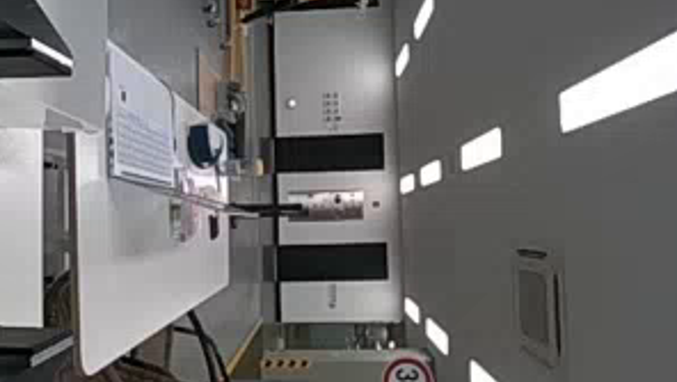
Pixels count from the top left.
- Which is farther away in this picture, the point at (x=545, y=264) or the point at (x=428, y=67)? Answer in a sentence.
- The point at (x=428, y=67) is further.
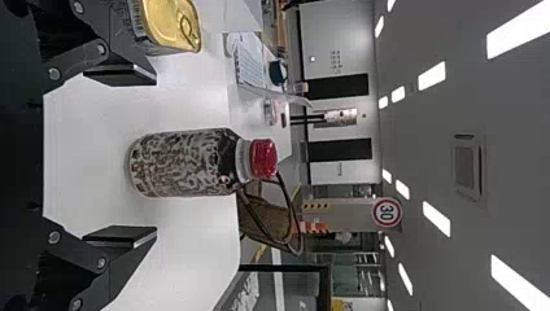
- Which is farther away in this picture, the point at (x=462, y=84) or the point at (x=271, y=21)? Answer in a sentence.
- The point at (x=271, y=21) is further.
